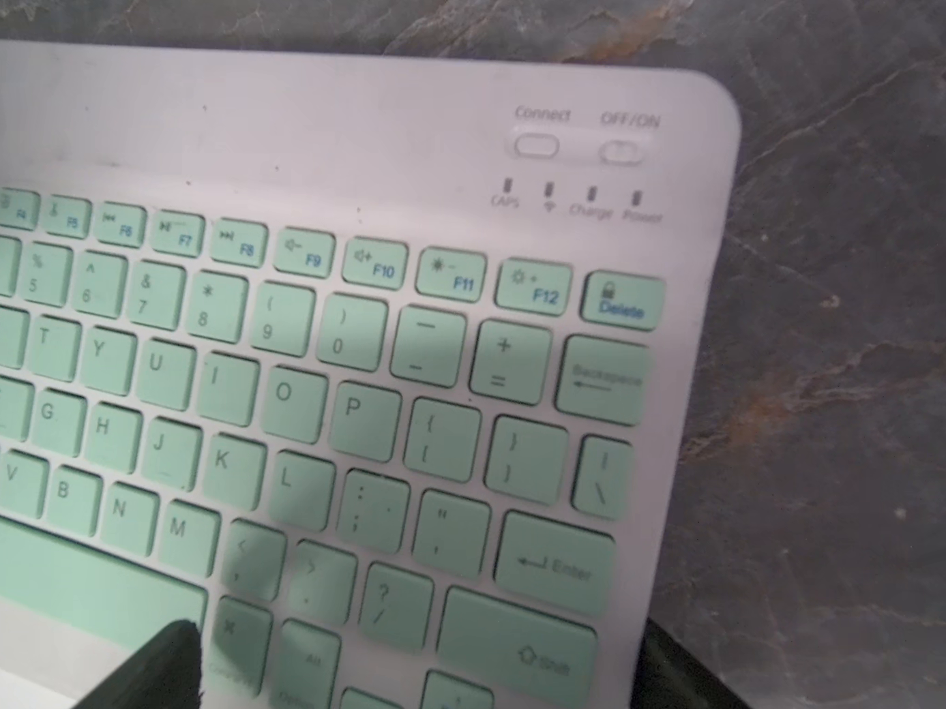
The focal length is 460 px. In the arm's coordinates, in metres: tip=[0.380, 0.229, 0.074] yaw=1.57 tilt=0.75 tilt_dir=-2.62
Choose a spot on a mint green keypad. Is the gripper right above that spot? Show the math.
Mint green keypad: at (392, 611)
Going straight down, the gripper lands at: (424, 650)
Offset right in the picture ≈ -0.007 m
Offset up in the picture ≈ 0.007 m
Picture right, in the arm's axes = (cos(yaw), sin(yaw)) = (cos(1.57), sin(1.57)) = (0.001, 1.000)
Picture up, in the arm's axes = (-sin(yaw), cos(yaw)) = (-1.000, 0.001)
Move = offset right × picture right + offset up × picture up = -0.007 × (0.001, 1.000) + 0.007 × (-1.000, 0.001) = (-0.007, -0.007) m
New position = tip + move = (0.380, 0.229) + (-0.007, -0.007) = (0.373, 0.222) m
Length of the move = √((-0.007)² + (-0.007)²) = 0.010 m
Lined up (within 0.02 m)? 0.010 < 0.02, so yes
